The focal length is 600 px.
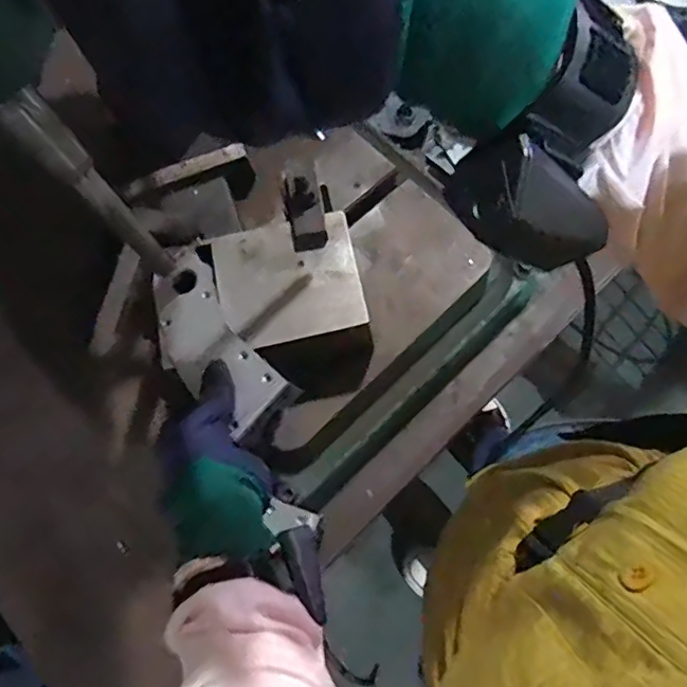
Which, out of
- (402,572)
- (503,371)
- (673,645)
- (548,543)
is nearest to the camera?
(673,645)

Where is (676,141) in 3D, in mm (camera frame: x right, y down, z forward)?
(134, -81, 222)

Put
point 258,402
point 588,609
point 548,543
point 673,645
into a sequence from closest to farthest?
point 673,645, point 588,609, point 548,543, point 258,402

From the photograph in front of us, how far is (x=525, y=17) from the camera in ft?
0.57

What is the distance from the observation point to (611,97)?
7.67 inches

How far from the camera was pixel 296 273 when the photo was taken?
1.776ft

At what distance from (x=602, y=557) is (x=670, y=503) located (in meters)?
0.04

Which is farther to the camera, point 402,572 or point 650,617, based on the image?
point 402,572

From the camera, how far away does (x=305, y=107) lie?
0.18 m

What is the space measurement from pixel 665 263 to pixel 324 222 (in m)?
0.33

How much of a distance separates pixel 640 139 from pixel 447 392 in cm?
43.6

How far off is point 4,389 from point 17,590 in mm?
220

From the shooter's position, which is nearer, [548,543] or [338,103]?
[338,103]

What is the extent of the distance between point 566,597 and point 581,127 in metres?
0.19

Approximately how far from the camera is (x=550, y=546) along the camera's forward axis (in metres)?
0.35

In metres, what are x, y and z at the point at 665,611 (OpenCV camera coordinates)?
(0.116, 0.096, 0.211)

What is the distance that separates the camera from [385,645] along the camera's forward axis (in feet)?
3.90

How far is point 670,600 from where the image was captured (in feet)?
0.70

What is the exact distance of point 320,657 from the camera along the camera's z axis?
42.1 centimetres

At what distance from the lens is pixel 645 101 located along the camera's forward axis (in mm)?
203

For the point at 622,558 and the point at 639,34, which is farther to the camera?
the point at 622,558

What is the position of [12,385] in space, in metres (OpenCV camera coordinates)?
(-0.375, 0.045, 0.720)

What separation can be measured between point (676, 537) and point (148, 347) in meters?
0.42
